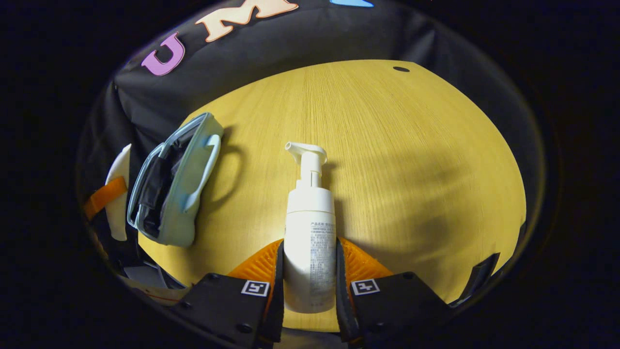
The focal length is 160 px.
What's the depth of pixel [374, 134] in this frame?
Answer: 21.6 cm
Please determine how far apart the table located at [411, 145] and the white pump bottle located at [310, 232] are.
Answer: 19.6 cm
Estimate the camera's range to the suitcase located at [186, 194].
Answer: 20.2 cm
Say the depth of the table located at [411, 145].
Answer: 18.9 cm
